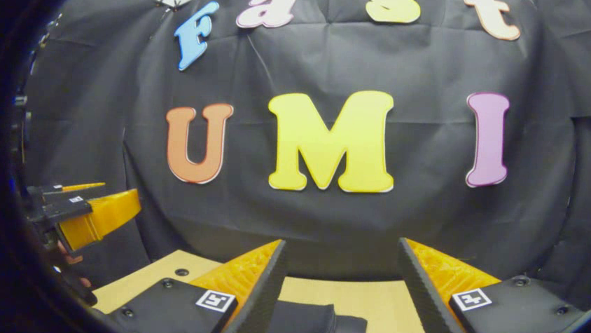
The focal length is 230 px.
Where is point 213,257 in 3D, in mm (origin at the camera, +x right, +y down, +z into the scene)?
(-312, 372, 727)

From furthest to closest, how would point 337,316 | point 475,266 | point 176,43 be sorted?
point 176,43 → point 475,266 → point 337,316

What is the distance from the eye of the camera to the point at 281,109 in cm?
63.1

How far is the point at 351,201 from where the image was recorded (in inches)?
23.28

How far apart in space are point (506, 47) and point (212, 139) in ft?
3.56

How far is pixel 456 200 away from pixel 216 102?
2.646 feet

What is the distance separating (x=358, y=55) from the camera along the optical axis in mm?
572

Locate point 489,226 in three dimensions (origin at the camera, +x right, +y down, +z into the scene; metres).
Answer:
(0.603, 0.241, 0.501)

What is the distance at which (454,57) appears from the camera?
48.9 cm

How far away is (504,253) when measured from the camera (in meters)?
0.48

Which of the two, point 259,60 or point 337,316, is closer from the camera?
point 337,316

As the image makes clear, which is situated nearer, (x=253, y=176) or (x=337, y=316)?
(x=337, y=316)

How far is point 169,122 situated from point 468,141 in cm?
96.9

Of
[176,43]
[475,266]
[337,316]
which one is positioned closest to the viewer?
[337,316]

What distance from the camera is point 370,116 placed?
56.1 cm

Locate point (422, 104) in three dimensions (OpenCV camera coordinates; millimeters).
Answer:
(343, -194, 524)

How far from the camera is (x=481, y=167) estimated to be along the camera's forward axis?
48.6 cm

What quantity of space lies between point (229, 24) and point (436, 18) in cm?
74.9

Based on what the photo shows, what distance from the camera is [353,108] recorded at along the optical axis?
573 mm

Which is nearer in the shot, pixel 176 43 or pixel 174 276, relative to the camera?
pixel 174 276

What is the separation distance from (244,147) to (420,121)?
51.4 centimetres

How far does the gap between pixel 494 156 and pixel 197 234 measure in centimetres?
100.3

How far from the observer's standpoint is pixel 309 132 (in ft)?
2.00
